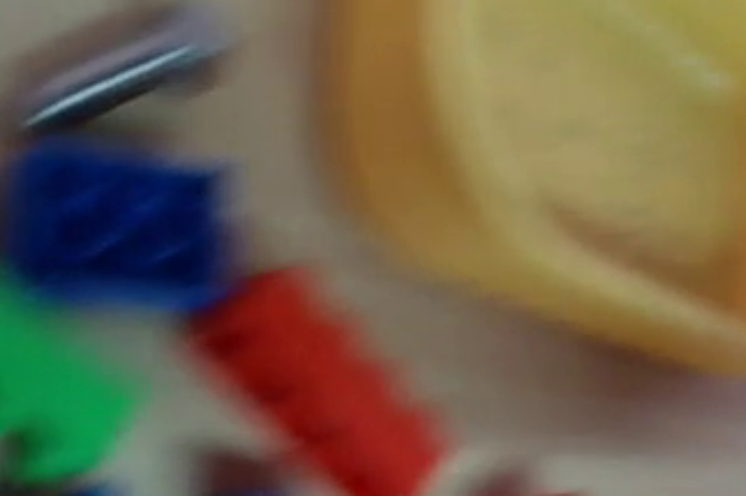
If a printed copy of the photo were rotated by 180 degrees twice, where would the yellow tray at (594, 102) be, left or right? right
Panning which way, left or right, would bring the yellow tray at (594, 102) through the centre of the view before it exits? right
